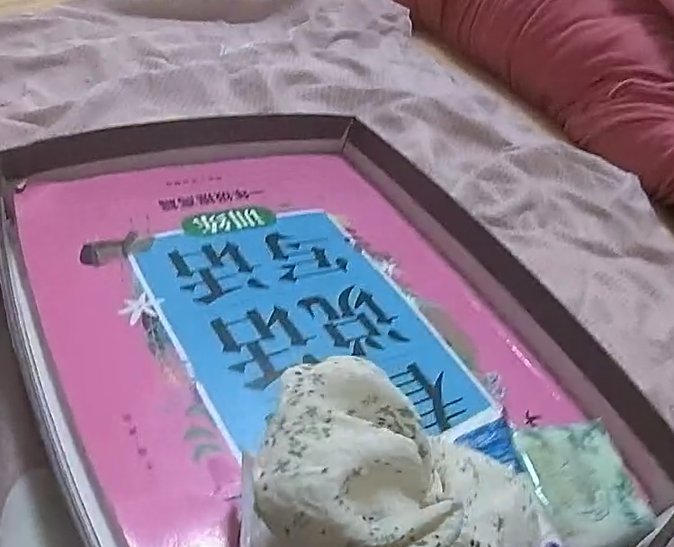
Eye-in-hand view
- How far away from the viewer does the spot at [242, 238] sit?
- 271 mm
- If I'm looking through this camera, how far away is the spot at [99, 408]?
- 177 mm
- Could you figure out which of the spot at [468, 219] and the spot at [317, 19] is farther away?
- the spot at [317, 19]
- Range to the spot at [423, 124]?
- 428 mm
